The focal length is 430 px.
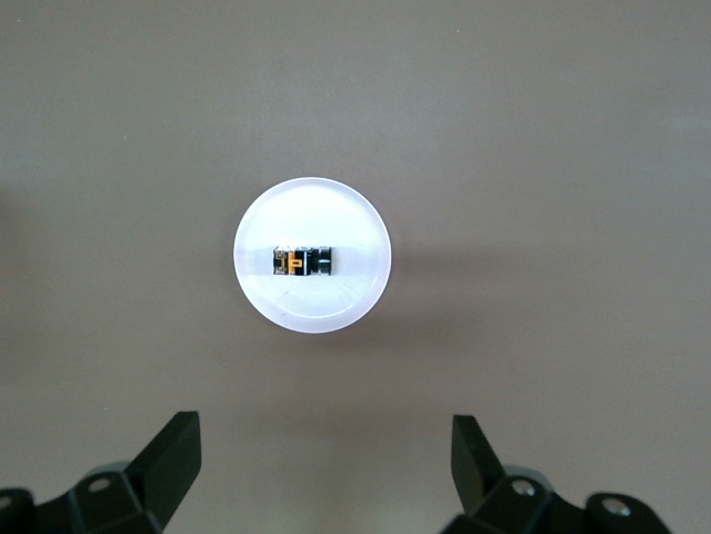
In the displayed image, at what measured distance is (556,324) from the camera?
0.53m

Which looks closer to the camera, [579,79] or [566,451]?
[579,79]

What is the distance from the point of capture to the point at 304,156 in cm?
50.4

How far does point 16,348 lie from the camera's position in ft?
1.80

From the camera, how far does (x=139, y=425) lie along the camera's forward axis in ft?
1.85

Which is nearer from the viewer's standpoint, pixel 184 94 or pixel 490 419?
pixel 184 94

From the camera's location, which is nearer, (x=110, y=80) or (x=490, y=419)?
(x=110, y=80)

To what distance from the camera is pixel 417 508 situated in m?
0.58

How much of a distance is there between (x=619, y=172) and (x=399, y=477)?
0.47 metres

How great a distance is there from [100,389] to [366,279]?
1.234ft

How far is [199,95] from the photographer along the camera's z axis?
492 mm

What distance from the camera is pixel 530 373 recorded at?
0.54 m

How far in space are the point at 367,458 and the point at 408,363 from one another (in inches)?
5.67

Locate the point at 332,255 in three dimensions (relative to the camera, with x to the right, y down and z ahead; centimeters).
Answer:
(-3.1, -1.6, 52.3)

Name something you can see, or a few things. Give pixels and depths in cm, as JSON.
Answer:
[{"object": "smooth white plate", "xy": [267, 306], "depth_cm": 52.8}, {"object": "orange switch", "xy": [303, 261], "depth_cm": 48.8}]

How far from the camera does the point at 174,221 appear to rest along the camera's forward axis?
0.52 meters

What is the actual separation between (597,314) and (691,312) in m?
0.12

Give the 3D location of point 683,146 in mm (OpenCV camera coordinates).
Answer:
(380, -143, 497)
